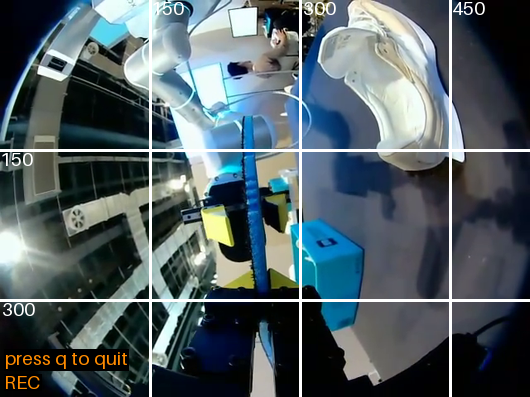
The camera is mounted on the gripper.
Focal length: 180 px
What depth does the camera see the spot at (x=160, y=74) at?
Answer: ~0.31 m
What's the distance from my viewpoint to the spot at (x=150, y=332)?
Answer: ~3.22 m
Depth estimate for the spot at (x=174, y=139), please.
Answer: ~5.93 m
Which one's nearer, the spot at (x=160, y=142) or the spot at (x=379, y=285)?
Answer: the spot at (x=379, y=285)
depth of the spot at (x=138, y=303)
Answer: ~3.30 m
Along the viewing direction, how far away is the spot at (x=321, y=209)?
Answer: ~0.72 m
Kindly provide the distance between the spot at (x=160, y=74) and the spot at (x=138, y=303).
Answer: ~5.38 m
